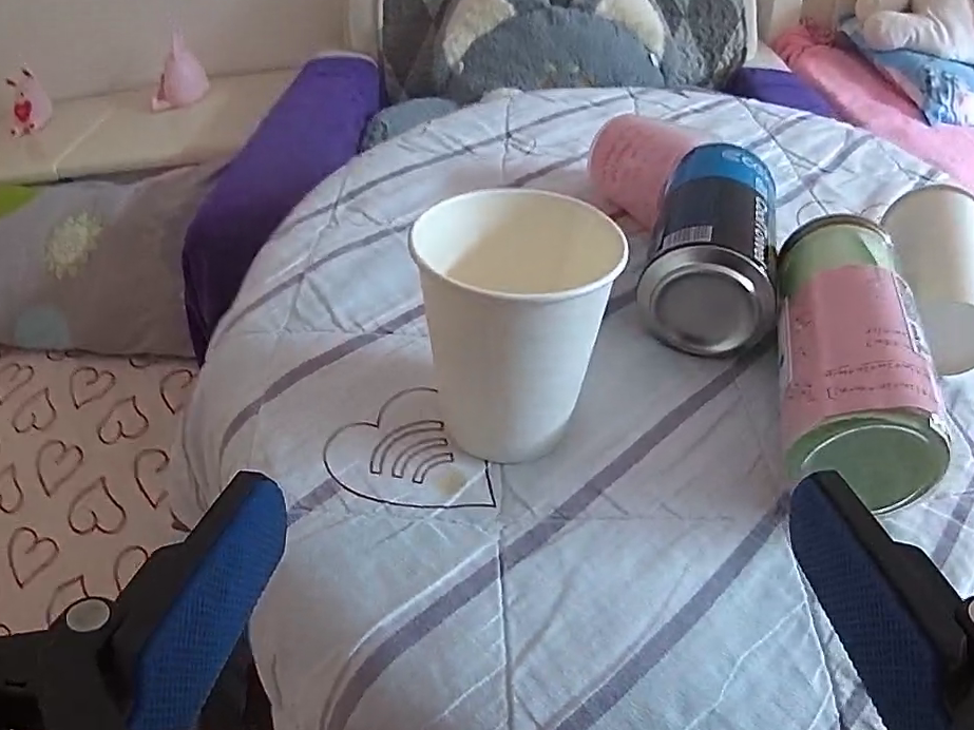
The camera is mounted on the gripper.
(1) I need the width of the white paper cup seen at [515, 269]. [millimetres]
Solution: Approx. 60 mm
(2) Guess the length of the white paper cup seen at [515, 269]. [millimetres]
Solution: Approx. 100 mm
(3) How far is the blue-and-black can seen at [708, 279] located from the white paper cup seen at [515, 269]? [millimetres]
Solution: Approx. 87 mm
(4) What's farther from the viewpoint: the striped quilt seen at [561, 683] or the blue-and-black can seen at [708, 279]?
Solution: The blue-and-black can
